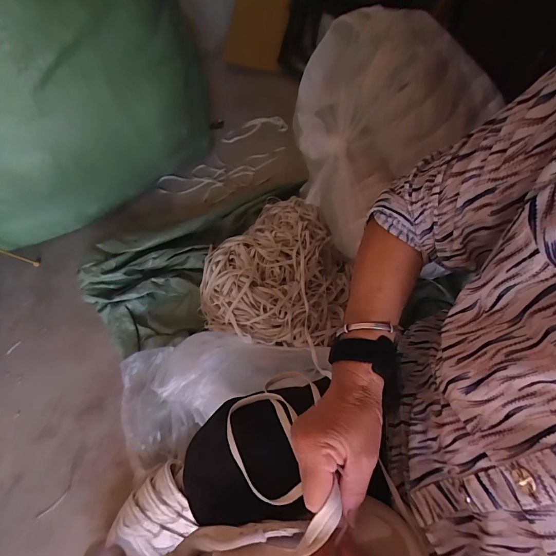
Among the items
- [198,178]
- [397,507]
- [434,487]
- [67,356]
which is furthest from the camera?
[198,178]

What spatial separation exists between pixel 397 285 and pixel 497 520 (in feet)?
0.630

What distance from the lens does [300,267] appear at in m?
0.774

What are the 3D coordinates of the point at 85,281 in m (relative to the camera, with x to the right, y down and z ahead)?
(-0.535, 0.009, 0.901)

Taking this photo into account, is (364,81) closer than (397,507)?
No

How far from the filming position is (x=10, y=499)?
719mm

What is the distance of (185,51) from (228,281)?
78.4cm

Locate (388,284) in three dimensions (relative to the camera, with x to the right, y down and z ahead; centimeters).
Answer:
(10.9, 0.7, 32.0)

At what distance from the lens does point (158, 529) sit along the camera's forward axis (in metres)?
0.567

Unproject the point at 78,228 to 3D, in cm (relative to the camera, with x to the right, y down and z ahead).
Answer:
(-70.4, -17.4, 114.5)

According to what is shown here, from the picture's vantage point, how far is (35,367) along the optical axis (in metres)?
0.910

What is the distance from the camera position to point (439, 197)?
28.4cm

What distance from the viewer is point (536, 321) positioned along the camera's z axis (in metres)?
0.203

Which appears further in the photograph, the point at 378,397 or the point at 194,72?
the point at 194,72

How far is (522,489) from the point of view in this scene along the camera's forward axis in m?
0.192

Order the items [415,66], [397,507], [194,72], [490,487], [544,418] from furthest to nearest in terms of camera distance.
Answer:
1. [194,72]
2. [415,66]
3. [397,507]
4. [490,487]
5. [544,418]

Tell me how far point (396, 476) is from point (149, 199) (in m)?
1.285

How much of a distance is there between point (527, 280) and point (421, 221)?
12.2 centimetres

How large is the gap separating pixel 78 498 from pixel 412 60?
42.43 inches

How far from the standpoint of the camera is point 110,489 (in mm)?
721

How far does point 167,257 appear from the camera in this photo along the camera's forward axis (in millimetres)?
967

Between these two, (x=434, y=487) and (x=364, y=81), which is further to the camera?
(x=364, y=81)

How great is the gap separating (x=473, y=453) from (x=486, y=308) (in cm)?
11.1
